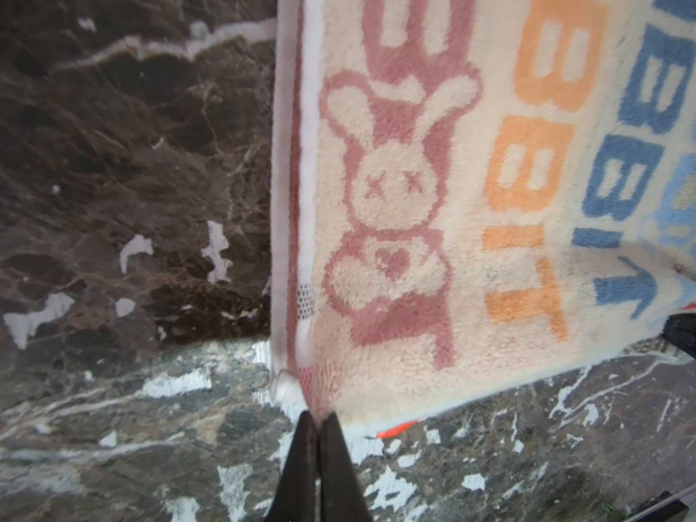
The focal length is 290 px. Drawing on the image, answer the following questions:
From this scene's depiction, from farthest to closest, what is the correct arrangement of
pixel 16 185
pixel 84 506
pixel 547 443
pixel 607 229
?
pixel 547 443 > pixel 607 229 > pixel 84 506 > pixel 16 185

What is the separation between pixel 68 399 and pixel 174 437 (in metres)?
0.040

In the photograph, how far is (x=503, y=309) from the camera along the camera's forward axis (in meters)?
0.125

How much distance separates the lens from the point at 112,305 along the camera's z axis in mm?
87

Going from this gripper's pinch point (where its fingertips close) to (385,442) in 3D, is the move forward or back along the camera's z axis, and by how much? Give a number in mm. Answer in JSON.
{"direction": "forward", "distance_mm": 67}

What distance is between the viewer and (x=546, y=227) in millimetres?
136

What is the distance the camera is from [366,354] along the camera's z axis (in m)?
0.103

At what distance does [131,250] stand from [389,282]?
0.087 m

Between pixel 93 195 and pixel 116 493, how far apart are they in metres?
0.111

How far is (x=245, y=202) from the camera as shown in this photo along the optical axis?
0.311 feet

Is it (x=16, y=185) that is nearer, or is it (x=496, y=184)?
(x=16, y=185)

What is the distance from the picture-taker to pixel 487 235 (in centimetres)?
12.4

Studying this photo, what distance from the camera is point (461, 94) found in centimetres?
10.3

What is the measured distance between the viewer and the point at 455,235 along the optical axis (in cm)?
11.7

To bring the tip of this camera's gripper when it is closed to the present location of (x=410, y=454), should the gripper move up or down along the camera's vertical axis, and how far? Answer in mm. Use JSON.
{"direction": "down", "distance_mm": 53}

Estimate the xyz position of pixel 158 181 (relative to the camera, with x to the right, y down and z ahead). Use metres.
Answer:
(-0.057, -0.022, 0.083)

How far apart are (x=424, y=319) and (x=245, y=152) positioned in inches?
3.26

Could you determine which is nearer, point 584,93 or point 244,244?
point 244,244

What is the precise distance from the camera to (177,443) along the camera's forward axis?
11.1 cm

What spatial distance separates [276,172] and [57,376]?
0.317ft

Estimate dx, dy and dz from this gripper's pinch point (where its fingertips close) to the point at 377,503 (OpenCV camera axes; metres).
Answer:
(0.028, 0.083, 0.082)

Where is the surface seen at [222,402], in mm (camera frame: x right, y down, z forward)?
(-51, 54, 114)

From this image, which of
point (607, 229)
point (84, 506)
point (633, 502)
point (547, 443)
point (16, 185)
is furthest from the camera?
point (633, 502)

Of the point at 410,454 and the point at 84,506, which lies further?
the point at 410,454

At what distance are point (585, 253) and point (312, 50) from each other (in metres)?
0.146

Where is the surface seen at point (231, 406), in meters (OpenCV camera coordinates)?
(-0.049, 0.056, 0.116)

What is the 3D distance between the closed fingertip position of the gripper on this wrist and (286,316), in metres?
0.036
